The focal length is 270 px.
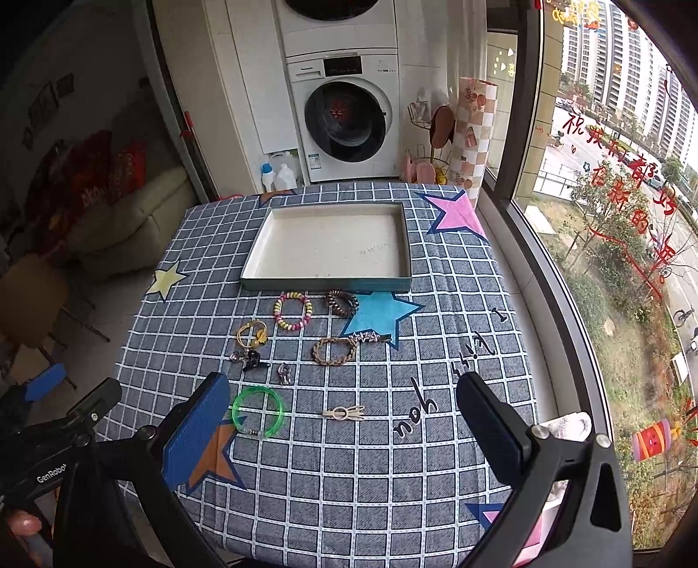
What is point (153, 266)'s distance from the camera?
1.243m

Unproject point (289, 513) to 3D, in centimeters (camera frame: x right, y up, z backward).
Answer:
(-6.6, -27.2, -25.5)

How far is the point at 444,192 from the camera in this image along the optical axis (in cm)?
59.4

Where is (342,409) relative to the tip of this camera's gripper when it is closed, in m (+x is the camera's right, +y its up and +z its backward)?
(0.000, -0.110, -0.204)

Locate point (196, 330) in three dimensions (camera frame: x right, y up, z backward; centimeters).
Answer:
(-26.2, -5.7, -43.3)

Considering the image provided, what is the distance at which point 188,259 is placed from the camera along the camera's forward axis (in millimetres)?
550

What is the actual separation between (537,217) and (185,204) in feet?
6.215

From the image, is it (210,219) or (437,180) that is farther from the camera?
(437,180)

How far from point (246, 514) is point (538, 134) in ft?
4.955

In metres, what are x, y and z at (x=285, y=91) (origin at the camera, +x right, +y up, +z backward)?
(-0.310, 1.154, -1.146)

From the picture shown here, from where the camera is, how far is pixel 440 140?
1.117 metres

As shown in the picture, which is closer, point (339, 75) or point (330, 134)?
point (339, 75)

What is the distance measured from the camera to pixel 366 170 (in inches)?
61.45

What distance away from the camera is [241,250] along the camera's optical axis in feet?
1.778

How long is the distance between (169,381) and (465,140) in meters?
1.299

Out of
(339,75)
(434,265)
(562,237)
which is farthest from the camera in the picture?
(339,75)

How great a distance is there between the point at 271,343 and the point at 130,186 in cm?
168.5

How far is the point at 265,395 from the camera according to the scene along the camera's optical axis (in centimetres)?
35.4

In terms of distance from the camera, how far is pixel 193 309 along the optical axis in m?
0.460

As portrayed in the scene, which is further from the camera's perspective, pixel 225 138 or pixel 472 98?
pixel 225 138

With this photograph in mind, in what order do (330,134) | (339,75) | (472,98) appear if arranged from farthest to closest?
(330,134), (339,75), (472,98)

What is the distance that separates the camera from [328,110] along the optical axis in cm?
119.1

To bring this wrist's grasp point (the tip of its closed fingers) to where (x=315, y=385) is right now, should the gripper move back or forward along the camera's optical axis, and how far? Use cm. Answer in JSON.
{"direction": "forward", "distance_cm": 22.7}

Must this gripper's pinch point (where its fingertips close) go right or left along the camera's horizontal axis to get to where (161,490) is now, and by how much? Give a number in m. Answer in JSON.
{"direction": "left", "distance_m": 0.048}

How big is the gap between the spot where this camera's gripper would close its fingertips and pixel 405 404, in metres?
0.239

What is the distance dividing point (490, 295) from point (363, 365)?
0.250 meters

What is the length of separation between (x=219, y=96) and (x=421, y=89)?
101.5cm
